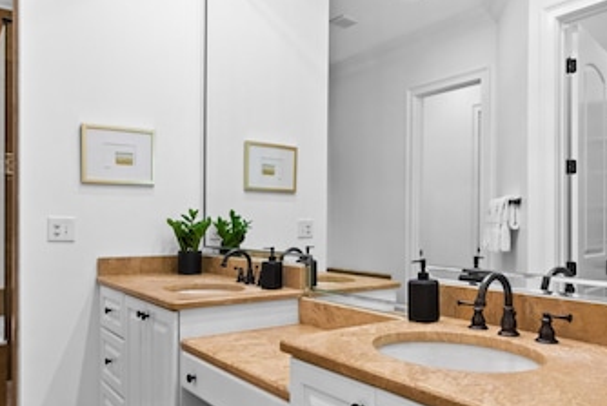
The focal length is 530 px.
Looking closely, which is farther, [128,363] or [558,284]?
[128,363]

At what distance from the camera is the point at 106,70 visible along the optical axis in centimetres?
267

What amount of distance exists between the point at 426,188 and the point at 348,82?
55cm

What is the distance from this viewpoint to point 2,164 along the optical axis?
2827mm

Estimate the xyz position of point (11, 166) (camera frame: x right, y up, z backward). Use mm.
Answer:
(-1365, 166, -2574)

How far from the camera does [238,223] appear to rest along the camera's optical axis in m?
2.60

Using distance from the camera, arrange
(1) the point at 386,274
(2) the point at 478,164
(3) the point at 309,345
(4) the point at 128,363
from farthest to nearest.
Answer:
(4) the point at 128,363 > (1) the point at 386,274 > (2) the point at 478,164 > (3) the point at 309,345

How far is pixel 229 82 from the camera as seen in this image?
8.80 feet

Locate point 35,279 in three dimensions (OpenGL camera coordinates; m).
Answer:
(-1.21, -0.35, -2.46)

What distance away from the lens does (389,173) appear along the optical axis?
1.68 m

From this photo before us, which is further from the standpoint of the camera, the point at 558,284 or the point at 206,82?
the point at 206,82

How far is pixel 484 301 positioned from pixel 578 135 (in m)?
0.46

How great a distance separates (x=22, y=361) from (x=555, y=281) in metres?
2.26

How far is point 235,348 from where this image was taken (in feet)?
5.49

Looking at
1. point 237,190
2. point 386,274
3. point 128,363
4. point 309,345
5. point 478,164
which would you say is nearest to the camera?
point 309,345

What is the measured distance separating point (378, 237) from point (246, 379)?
24.4 inches

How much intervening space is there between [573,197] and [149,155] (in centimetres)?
211

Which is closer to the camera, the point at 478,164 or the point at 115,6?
the point at 478,164

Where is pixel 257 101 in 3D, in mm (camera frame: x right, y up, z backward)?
(-210, 469, -2497)

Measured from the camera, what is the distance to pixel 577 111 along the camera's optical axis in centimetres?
121

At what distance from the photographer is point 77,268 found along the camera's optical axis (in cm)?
257

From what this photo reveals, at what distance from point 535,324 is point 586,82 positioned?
594 millimetres

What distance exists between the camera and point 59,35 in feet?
8.38
